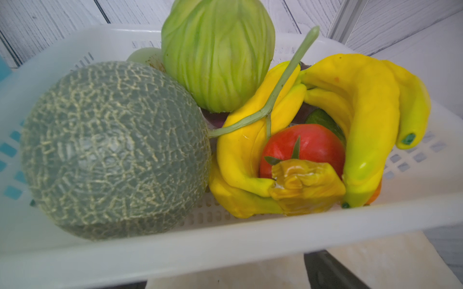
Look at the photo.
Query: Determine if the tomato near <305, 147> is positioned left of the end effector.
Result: No.
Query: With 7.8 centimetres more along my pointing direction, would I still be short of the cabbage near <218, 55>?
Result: No.
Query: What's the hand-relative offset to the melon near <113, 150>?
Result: 5 centimetres left; 6 centimetres up; 1 centimetre back.
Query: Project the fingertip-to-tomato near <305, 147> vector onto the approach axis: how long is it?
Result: 4 centimetres.
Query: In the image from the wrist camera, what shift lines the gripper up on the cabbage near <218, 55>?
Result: 1 centimetre left; 9 centimetres up.
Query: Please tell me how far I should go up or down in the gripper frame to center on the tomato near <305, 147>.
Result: 4 centimetres up.
